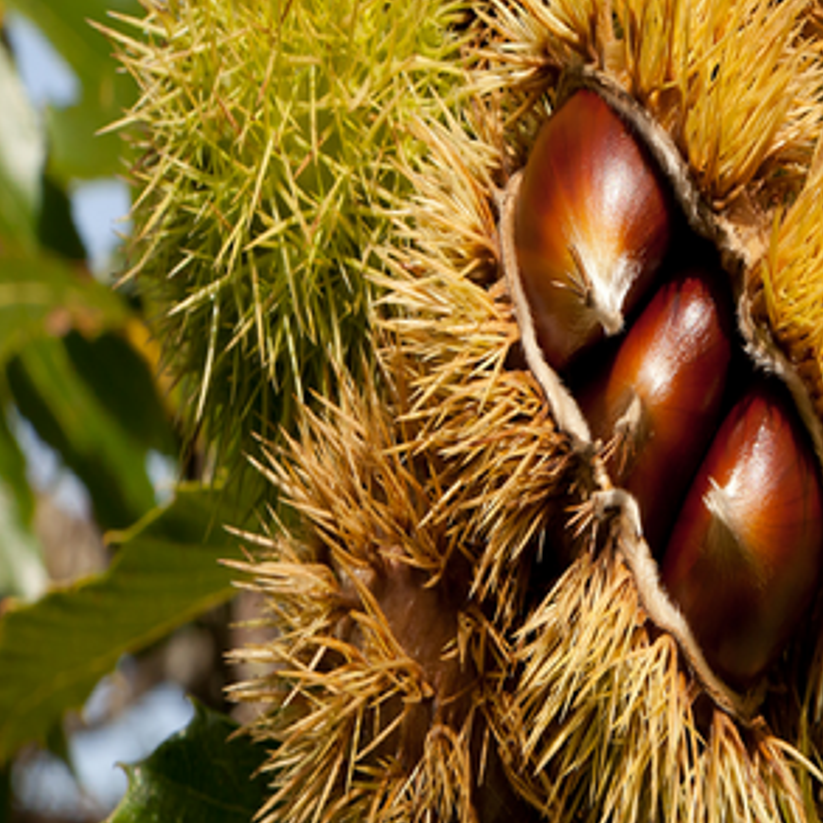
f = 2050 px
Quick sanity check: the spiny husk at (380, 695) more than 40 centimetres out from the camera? no
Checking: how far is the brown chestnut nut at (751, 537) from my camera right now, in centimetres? 18.7 centimetres
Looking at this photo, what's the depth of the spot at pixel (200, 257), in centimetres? 20.4 centimetres
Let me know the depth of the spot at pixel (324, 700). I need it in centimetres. 19.3 centimetres
